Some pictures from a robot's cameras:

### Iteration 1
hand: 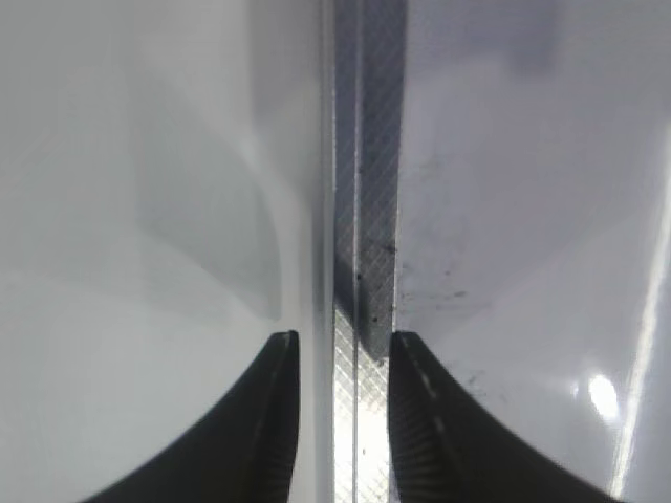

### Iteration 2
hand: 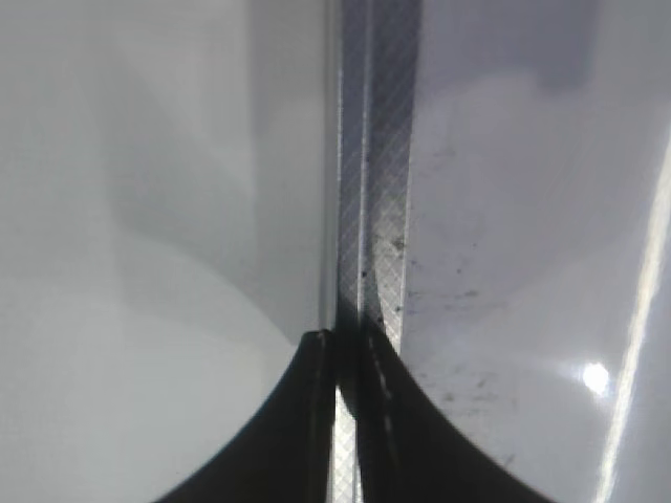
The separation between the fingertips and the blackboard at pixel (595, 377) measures 67 mm.
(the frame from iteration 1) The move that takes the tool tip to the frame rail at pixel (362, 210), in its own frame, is 4 mm right, 35 mm up and 13 mm forward.
